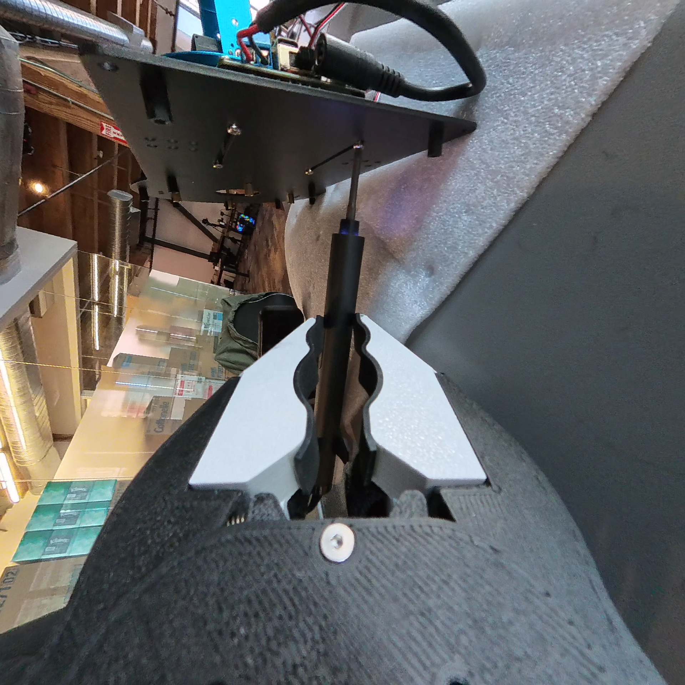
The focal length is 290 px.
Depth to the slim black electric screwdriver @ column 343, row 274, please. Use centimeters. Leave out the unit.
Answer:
13.4
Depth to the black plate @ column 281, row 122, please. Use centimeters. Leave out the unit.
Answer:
10.6
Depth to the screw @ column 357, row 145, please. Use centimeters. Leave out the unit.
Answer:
13.0
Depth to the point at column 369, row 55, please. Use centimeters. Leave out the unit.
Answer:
11.2
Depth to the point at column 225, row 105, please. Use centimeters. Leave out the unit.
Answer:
9.0
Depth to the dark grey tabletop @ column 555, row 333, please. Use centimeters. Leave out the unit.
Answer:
8.1
